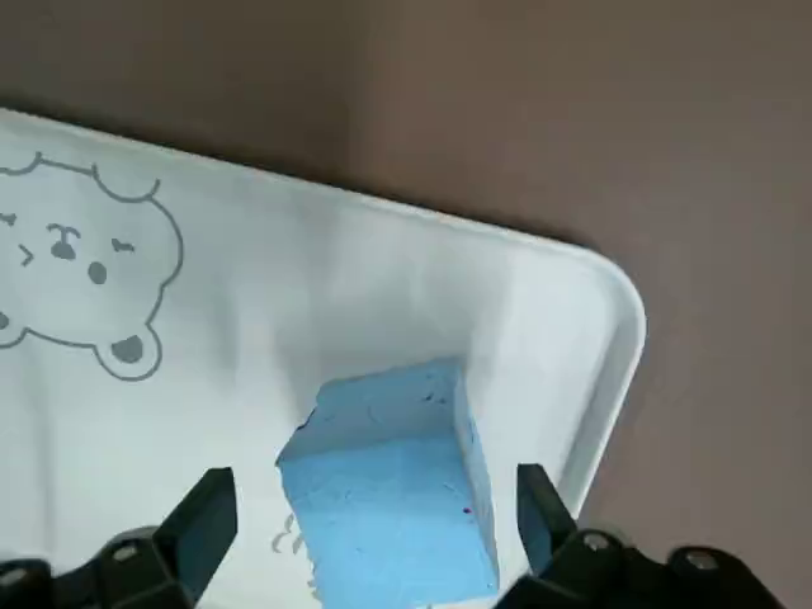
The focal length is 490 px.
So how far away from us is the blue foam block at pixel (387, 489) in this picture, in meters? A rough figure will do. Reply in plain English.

It's about 0.14 m away.

